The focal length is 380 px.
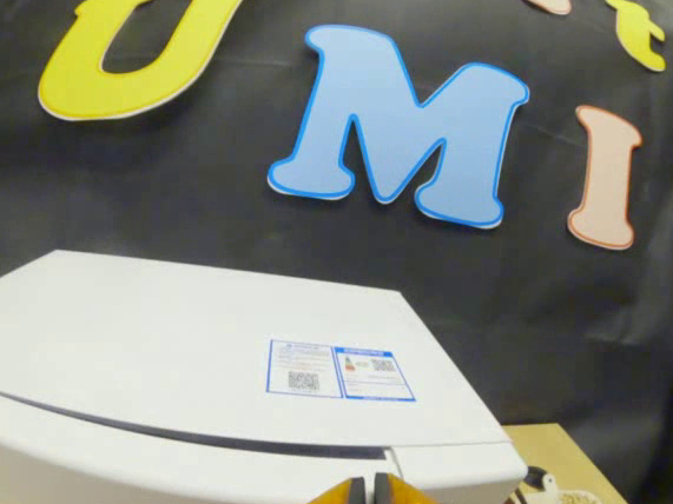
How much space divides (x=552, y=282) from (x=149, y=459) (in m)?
0.639

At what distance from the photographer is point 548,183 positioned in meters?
0.556

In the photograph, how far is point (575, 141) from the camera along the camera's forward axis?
0.551m

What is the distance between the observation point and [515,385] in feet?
1.926

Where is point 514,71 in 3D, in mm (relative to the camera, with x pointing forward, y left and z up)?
(524, -286, 367)

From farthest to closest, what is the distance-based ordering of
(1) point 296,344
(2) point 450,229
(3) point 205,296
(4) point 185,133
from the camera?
(2) point 450,229 → (4) point 185,133 → (3) point 205,296 → (1) point 296,344

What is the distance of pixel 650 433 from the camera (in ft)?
1.794

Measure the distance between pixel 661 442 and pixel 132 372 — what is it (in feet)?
3.360

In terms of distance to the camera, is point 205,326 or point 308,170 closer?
point 205,326

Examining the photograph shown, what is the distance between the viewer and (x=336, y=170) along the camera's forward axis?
519 millimetres

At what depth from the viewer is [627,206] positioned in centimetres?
56.2

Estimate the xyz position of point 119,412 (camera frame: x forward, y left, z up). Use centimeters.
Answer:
(14.9, 11.1, -8.4)

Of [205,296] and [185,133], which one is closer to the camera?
[205,296]

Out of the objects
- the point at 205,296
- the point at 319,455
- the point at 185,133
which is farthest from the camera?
the point at 185,133

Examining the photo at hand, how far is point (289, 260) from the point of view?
0.531 m

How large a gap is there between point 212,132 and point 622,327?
813mm

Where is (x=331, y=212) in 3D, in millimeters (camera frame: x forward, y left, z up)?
(529, 7, 64)

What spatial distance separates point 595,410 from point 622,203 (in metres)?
0.484

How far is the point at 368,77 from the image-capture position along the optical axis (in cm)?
50.0

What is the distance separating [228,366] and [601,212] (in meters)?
0.670

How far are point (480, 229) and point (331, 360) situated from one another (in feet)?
1.344

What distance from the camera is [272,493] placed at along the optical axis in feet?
0.403

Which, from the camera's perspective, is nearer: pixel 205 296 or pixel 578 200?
pixel 205 296
